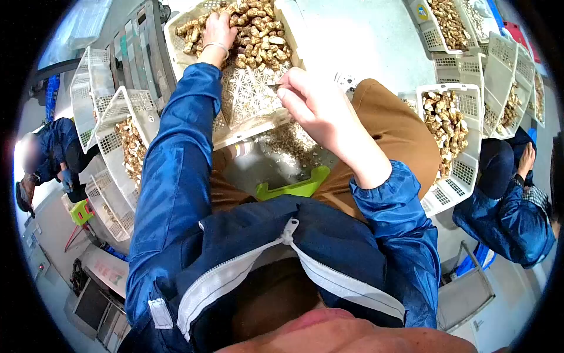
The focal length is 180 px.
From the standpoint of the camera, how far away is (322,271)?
0.370 feet

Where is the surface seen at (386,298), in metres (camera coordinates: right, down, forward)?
(0.067, 0.085, 0.093)

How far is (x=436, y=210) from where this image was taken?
0.529 meters

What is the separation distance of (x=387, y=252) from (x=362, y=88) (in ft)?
1.504

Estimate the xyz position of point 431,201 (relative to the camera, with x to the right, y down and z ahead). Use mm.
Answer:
(566, 95, 567)

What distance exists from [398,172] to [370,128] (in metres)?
0.166

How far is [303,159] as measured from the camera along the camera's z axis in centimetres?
81.1

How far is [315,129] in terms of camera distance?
0.199 m

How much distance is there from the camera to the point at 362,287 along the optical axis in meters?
0.098

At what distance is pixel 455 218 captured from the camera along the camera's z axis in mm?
695

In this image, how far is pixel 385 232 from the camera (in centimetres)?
25.4

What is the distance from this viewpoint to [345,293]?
0.325 ft

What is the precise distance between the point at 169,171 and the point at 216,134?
0.375 m

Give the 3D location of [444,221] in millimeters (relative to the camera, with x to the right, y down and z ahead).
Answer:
(1067, 308, 902)

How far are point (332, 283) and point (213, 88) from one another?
35.5cm

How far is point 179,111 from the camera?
23.4 cm
